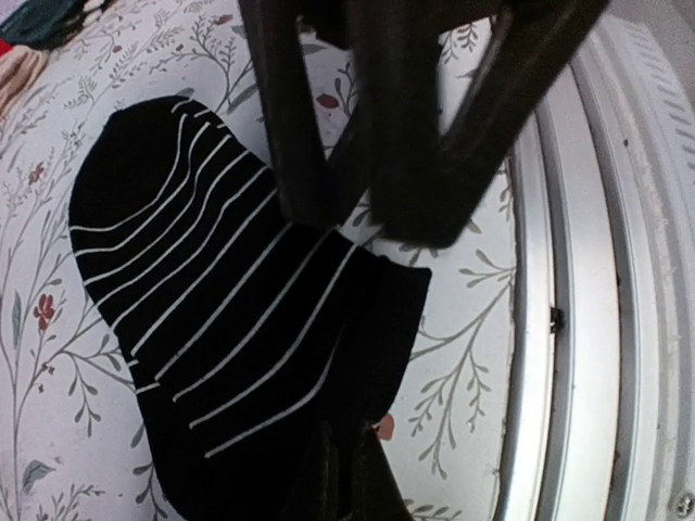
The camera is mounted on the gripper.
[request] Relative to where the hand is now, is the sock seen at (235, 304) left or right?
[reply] left
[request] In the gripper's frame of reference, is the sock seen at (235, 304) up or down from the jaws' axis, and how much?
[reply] up: 0.024 m
